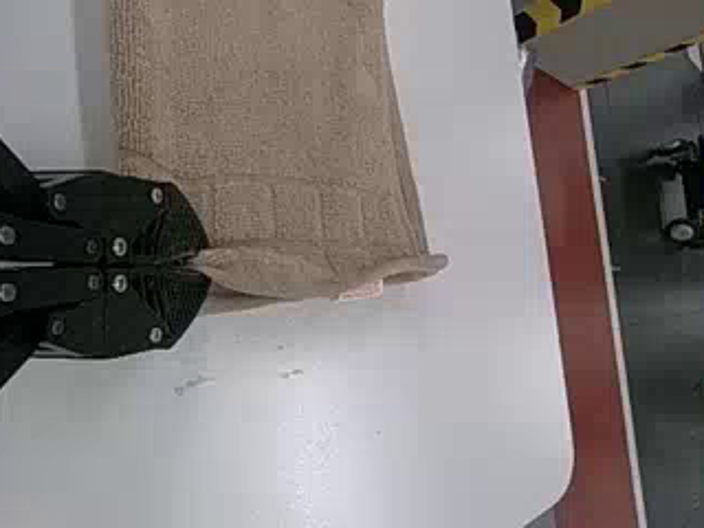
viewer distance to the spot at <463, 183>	37 centimetres
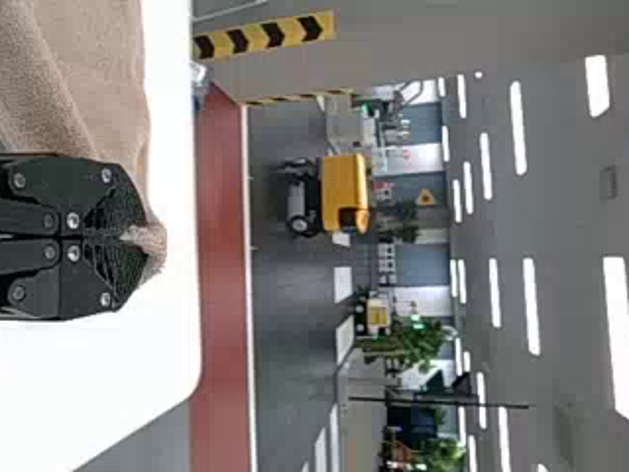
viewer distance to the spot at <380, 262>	1403 centimetres
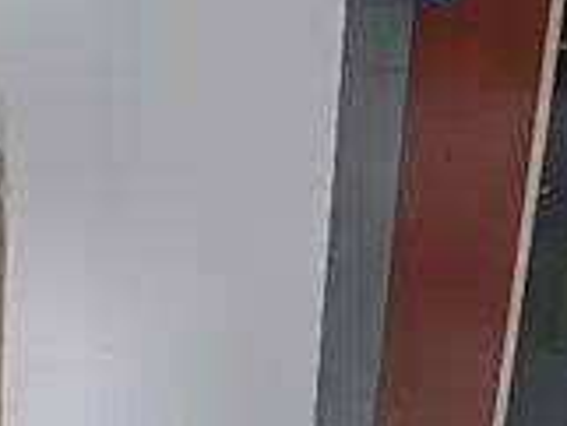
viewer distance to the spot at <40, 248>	29 centimetres
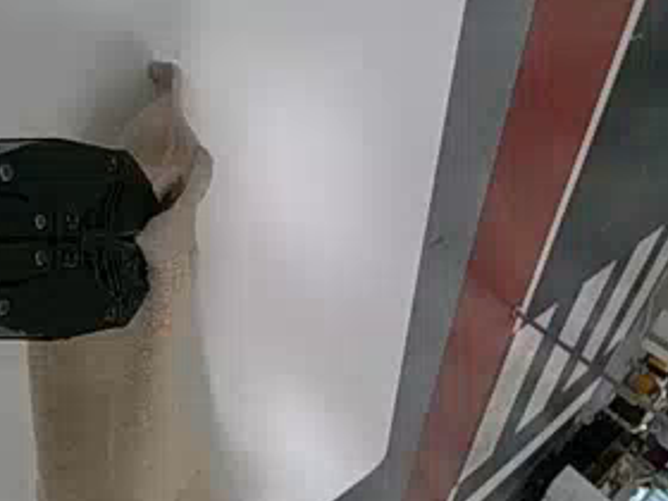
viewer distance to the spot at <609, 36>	245 centimetres
